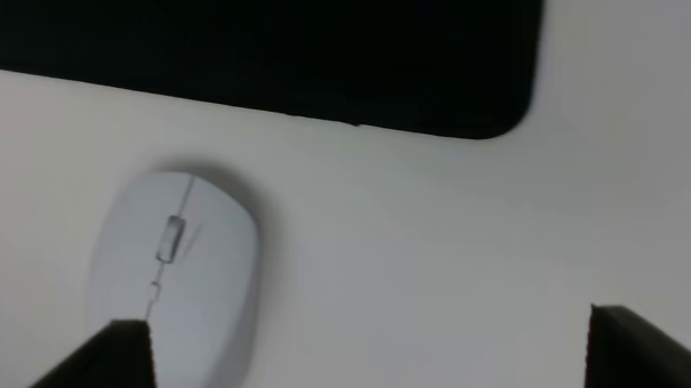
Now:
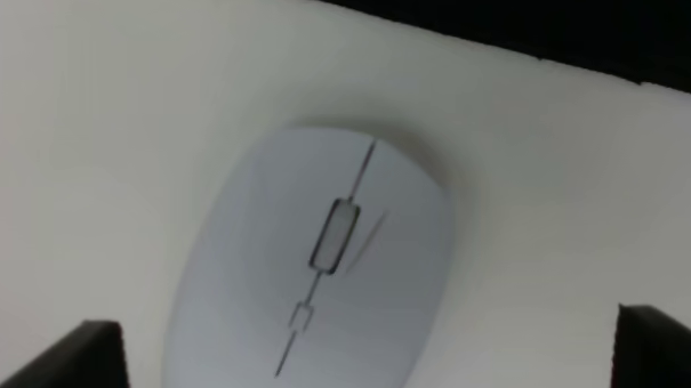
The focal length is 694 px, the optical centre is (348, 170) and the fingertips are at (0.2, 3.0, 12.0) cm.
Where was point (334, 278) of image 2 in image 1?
[173, 266]
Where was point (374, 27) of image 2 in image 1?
[194, 108]
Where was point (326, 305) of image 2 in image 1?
[169, 283]
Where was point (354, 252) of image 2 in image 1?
[184, 249]
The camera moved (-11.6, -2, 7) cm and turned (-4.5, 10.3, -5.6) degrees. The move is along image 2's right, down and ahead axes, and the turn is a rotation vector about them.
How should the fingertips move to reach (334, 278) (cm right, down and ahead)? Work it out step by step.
In image 1: (173, 266)
Lens distortion: small
With the camera's turn undone = (173, 266) rotated by (4.5, -10.3, 5.6) degrees = (28, 191)
Disparity in x = 28 - 334 = -306 px
Pixels from centre = 28 - 348 = -320 px
Depth = (focal length * move right - pixels from centre * move ahead) / disparity = (694 * (-11.6) - (-320) * 7) / (-306) = (-8050.4 - (-2240)) / (-306) = -5810.4 / (-306) = 19.0 cm
Right of the camera = (x - centre x) * depth / focal length = (334 - 348) * 19.0 / 694 = -0.4 cm
Down from the camera = (y - centre y) * depth / focal length = (278 - 170) * 19.0 / 694 = 3.0 cm
Offset = (right, down, depth) - fingertips = (-0.4, 3.0, 19.0) - (0.2, 3.0, 12.0) = (-0.6, 0.0, 7.0) cm
Would closing now pinch that exact spot? no
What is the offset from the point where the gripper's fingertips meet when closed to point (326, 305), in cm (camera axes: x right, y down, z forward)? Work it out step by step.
In image 1: (169, 283)
Lens distortion: small
With the camera's turn undone = (169, 283) rotated by (4.5, -10.3, 5.6) degrees = (22, 208)
Disparity in x = 22 - 326 = -304 px
Pixels from centre = 22 - 348 = -326 px
Depth = (focal length * move right - pixels from centre * move ahead) / disparity = (694 * (-11.6) - (-326) * 7) / (-304) = (-8050.4 - (-2282)) / (-304) = -5768.4 / (-304) = 19.0 cm
Right of the camera = (x - centre x) * depth / focal length = (326 - 348) * 19.0 / 694 = -0.6 cm
Down from the camera = (y - centre y) * depth / focal length = (305 - 170) * 19.0 / 694 = 3.7 cm
Offset = (right, down, depth) - fingertips = (-0.6, 3.7, 19.0) - (0.2, 3.0, 12.0) = (-0.8, 0.7, 7.0) cm
Would closing now pinch that exact spot? no
